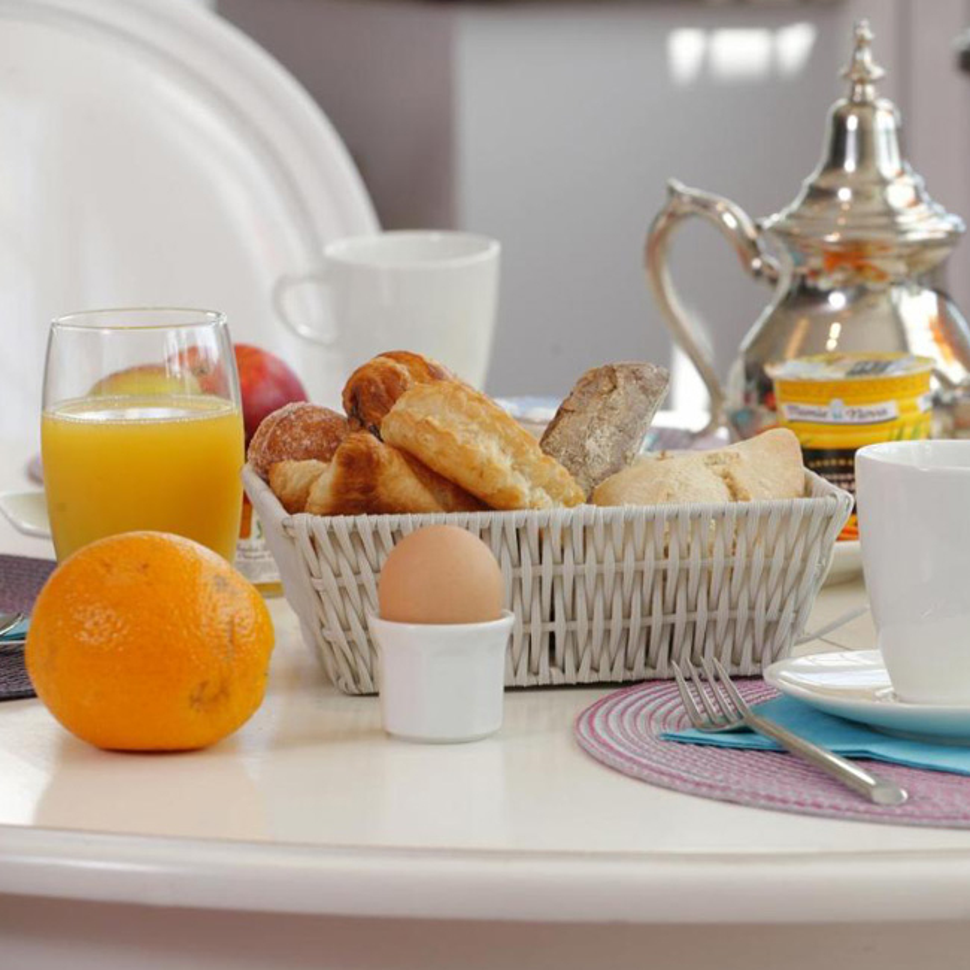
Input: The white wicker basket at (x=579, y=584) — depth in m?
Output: 1.253 m
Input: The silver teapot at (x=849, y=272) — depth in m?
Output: 1.637 m
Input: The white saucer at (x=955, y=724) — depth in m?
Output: 1.164 m
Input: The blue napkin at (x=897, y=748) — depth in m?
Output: 1.170 m
